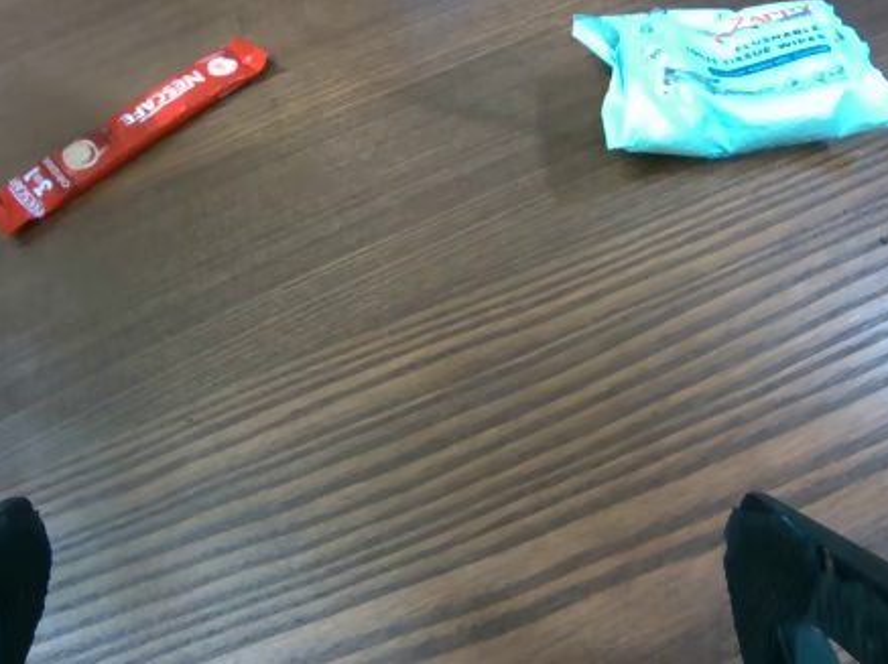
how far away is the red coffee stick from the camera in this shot 12.7 inches
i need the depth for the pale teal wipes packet 10.6 inches
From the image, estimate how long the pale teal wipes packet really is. 4.4 inches
